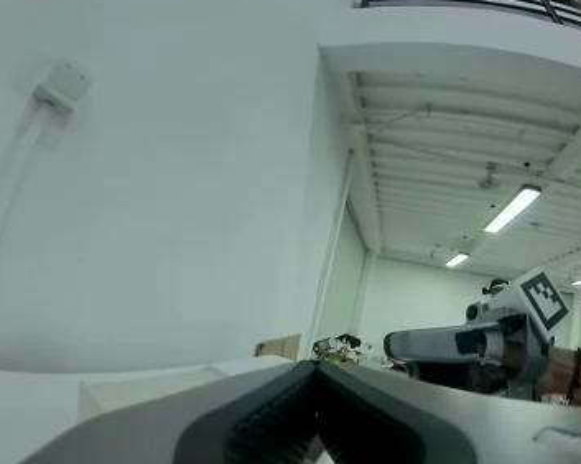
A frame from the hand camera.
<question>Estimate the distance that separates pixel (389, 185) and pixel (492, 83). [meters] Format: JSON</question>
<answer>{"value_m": 1.852}</answer>
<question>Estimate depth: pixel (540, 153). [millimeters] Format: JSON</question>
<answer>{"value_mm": 1590}</answer>
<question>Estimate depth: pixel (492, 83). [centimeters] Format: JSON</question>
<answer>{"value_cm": 129.1}</answer>
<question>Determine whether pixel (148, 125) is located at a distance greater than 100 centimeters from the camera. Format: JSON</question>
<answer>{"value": false}</answer>
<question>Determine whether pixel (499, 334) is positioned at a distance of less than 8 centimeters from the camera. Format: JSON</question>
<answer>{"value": false}</answer>
